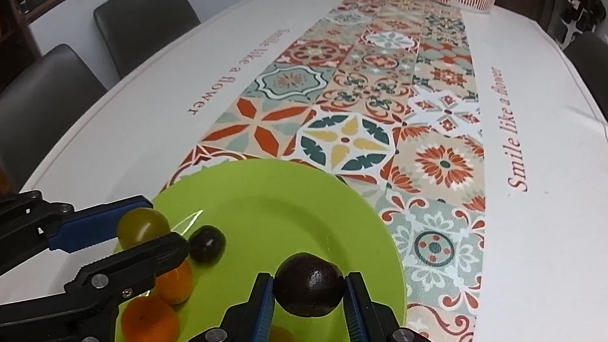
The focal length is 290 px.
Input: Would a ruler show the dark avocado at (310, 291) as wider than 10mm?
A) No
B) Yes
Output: B) Yes
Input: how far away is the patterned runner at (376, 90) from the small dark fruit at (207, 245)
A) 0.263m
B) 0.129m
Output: A) 0.263m
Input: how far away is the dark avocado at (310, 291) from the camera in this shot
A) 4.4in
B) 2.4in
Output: A) 4.4in
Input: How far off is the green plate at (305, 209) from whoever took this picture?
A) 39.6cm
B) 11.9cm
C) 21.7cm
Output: C) 21.7cm
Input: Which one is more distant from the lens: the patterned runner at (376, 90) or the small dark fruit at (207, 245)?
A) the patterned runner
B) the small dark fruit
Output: A) the patterned runner
